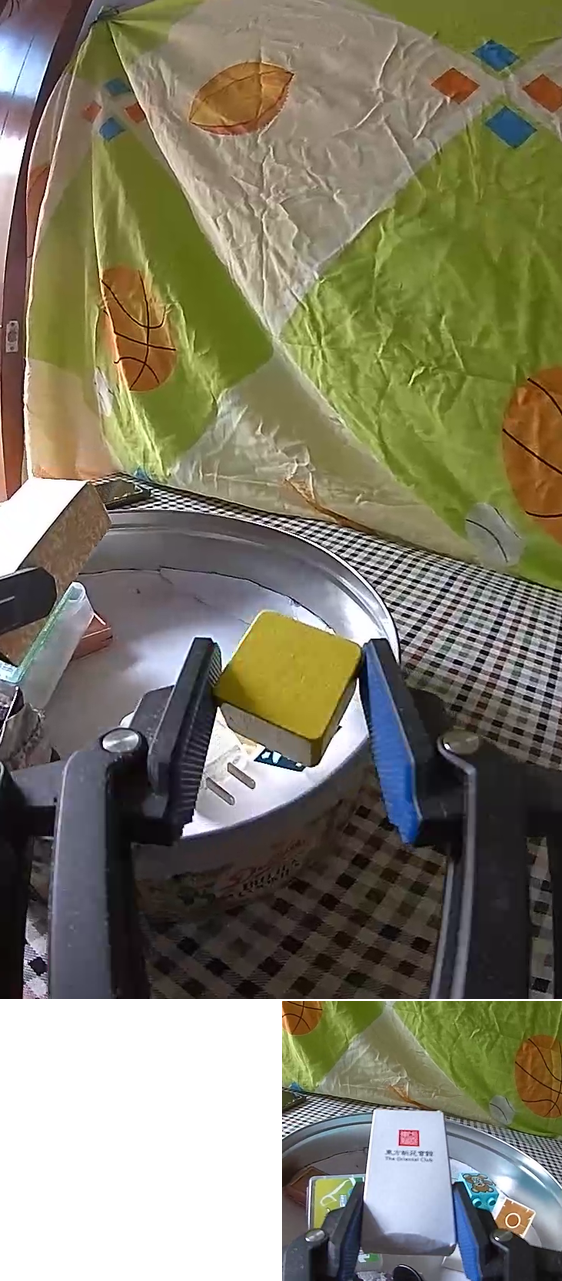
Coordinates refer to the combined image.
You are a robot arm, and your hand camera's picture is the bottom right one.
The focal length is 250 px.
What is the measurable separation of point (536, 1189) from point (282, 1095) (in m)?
0.460

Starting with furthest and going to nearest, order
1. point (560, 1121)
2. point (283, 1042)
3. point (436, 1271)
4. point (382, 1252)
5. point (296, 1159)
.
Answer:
point (560, 1121), point (283, 1042), point (296, 1159), point (436, 1271), point (382, 1252)

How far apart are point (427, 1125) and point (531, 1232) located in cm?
17.3

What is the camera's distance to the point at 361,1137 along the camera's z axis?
28.8 cm

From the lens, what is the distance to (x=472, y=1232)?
0.273 feet

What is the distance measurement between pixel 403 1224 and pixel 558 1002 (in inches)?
17.92

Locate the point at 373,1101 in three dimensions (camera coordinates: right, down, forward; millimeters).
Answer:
(-96, -78, 479)

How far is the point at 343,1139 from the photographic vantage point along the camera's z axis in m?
0.273

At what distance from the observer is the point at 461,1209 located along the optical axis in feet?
0.327

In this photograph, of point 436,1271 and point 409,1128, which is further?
point 436,1271

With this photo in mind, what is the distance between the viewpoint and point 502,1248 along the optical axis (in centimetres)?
7.3

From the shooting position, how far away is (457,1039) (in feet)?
1.325

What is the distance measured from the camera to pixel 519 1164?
255mm

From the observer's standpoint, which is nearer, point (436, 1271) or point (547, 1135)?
point (436, 1271)

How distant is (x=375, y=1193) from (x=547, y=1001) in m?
0.440

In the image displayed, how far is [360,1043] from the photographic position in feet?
1.391

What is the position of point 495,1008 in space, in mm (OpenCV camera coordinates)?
(130, -225, 367)

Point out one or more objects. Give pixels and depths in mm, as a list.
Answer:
- grey-white box [408,1177]: 113 mm
